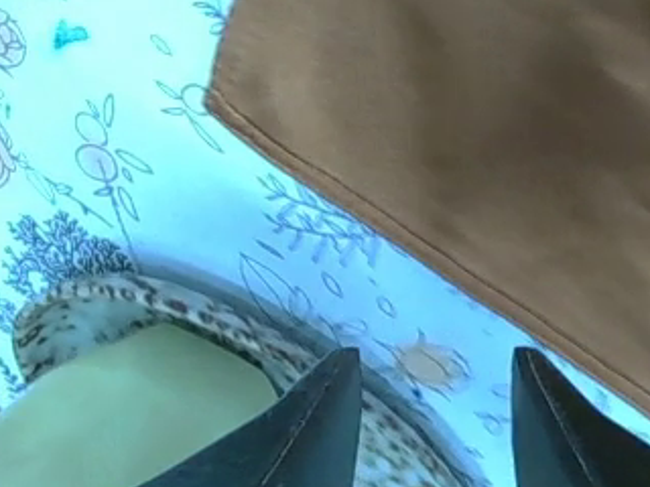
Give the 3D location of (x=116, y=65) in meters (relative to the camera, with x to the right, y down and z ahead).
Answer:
(-0.050, -0.043, 0.204)

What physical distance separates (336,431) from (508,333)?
9.6cm

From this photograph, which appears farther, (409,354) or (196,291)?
(196,291)

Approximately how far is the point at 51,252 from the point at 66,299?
0.062 feet

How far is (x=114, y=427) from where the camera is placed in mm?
195

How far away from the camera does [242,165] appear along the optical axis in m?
0.20

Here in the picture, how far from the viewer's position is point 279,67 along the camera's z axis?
0.18 m

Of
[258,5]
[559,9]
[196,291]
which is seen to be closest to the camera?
[559,9]

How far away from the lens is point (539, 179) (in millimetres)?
170

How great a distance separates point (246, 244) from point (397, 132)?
0.193 feet

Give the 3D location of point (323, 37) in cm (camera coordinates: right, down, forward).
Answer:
(0.0, -4.4, 17.5)

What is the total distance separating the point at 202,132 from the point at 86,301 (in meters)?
0.07

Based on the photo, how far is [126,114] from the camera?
0.21 m

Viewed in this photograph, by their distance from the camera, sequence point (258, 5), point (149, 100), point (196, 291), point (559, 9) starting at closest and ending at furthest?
point (559, 9)
point (258, 5)
point (149, 100)
point (196, 291)

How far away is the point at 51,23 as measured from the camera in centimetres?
20.5

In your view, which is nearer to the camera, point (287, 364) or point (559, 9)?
point (559, 9)

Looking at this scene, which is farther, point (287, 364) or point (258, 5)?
point (287, 364)

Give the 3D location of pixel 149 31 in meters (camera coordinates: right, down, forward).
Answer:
(-0.040, -0.049, 0.194)

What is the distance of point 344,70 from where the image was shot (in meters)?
0.18

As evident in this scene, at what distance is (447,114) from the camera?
17.2cm

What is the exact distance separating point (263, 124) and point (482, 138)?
5.4cm

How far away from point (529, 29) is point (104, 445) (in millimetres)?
132

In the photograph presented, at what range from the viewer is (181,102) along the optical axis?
0.20m
